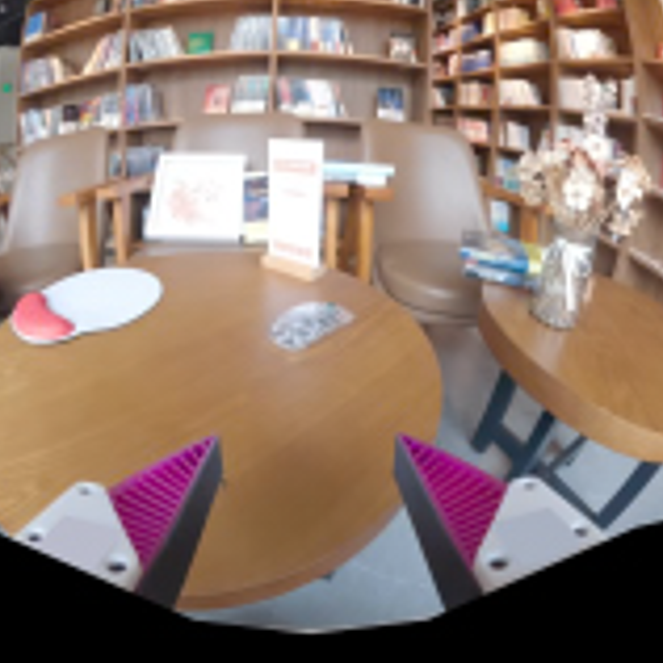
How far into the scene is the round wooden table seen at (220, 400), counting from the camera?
33.5 cm.
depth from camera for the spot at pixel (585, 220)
39.9 cm.
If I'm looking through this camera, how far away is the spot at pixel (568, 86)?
153.9 cm.
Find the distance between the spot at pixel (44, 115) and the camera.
144.0 cm.
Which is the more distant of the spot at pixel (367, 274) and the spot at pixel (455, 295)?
The spot at pixel (367, 274).
